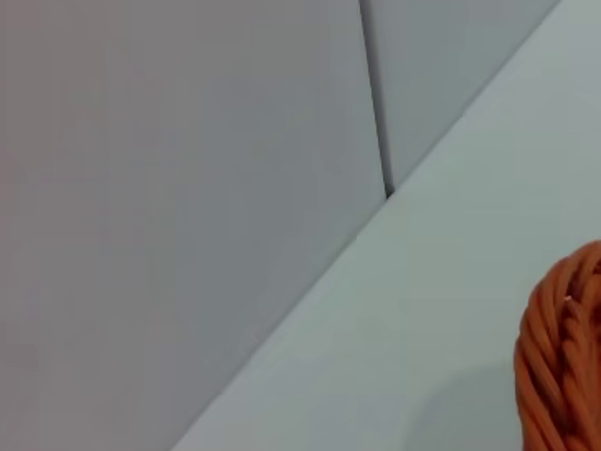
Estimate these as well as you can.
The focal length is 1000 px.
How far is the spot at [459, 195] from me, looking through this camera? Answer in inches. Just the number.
15.1
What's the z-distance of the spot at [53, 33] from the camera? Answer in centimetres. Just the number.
22.8
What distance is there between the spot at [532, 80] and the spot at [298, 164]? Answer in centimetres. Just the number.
14.0
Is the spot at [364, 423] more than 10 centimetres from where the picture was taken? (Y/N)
Y
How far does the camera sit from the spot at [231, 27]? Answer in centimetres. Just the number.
27.6
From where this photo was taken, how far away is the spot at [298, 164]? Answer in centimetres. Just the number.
32.8
